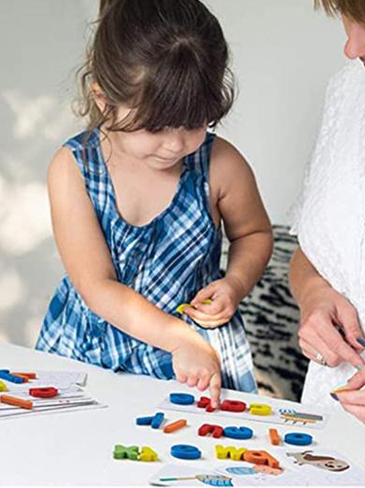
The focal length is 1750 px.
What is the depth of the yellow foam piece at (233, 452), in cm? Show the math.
Opposite edges: (214, 451), (244, 455)
Actual size ~ 2.7 cm
Size in pixels = sqrt((244 - 214)**2 + (455 - 451)**2) = 30 px
Depth = focal length * actual size / size in pixels = 1750 * 2.7 / 30 = 157.5 cm
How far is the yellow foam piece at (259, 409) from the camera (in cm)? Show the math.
Opposite edges: (248, 408), (272, 411)
Actual size ~ 2.3 cm
Size in pixels = sqrt((272 - 248)**2 + (411 - 408)**2) = 24 px
Depth = focal length * actual size / size in pixels = 1750 * 2.3 / 24 = 167.7 cm
